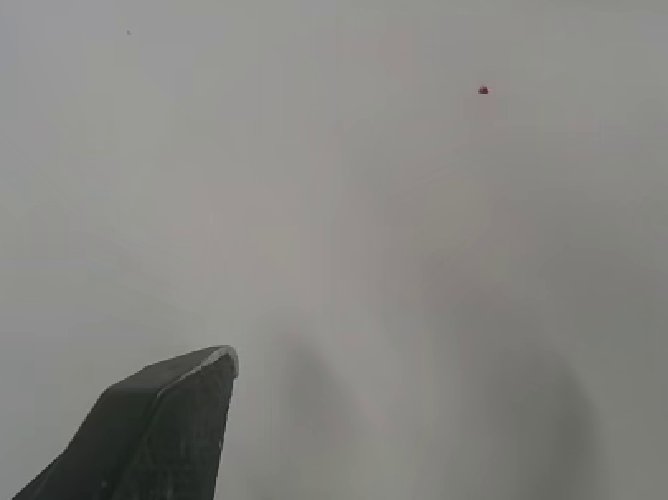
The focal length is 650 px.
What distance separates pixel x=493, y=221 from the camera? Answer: 135 mm
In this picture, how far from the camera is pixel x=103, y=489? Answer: 61 mm
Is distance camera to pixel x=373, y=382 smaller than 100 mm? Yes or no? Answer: No
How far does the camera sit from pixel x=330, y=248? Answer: 137 mm
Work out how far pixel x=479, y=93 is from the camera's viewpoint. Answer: 140 mm
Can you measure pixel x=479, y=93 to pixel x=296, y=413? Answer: 77 mm
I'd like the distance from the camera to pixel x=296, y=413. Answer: 130 mm
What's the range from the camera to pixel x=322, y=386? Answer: 131 mm
